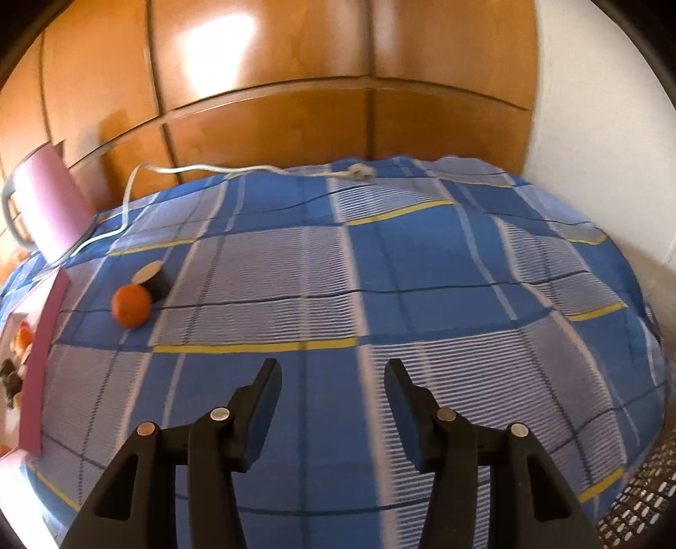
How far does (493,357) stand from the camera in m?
0.160

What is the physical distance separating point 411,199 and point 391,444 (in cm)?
24.7

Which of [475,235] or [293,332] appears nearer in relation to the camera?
[293,332]

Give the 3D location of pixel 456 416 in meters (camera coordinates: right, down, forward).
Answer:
(0.040, 0.039, 0.071)

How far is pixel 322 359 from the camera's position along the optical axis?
170 millimetres

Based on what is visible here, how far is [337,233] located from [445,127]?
14.49 inches

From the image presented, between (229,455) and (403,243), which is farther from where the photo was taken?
(403,243)

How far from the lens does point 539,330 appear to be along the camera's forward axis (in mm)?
166

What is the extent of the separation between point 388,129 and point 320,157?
0.467 feet

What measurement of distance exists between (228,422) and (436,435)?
64 mm

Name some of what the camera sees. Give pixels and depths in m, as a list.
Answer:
- plug (359,172): 0.348 m

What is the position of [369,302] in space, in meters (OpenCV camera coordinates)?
(0.029, 0.006, 0.204)

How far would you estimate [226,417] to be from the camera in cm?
7.1

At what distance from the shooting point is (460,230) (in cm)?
24.5

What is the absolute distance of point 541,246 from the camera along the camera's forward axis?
207mm

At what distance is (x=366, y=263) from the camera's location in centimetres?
23.7

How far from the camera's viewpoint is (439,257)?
0.241m

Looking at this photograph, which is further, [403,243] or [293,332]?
[403,243]
